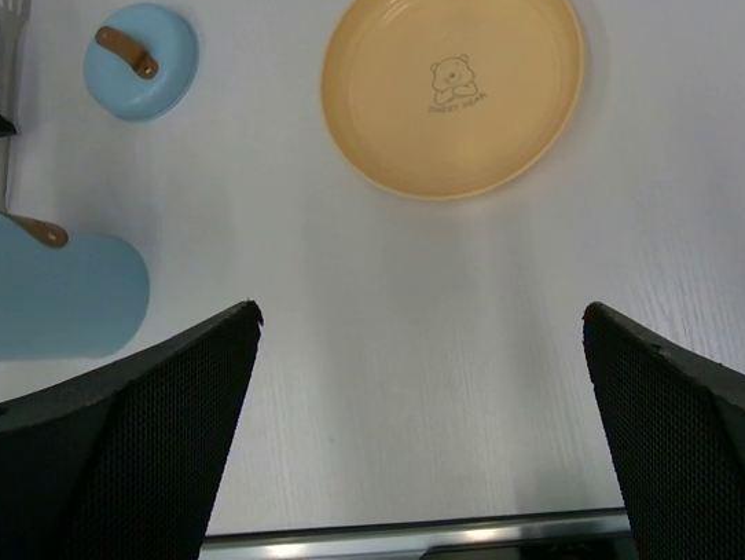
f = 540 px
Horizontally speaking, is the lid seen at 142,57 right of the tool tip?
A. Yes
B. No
B
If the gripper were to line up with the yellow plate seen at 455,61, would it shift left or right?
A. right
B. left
A
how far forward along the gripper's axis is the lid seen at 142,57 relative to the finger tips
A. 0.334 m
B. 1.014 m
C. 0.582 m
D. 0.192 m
A
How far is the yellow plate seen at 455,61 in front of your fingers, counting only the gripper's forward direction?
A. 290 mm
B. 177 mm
A
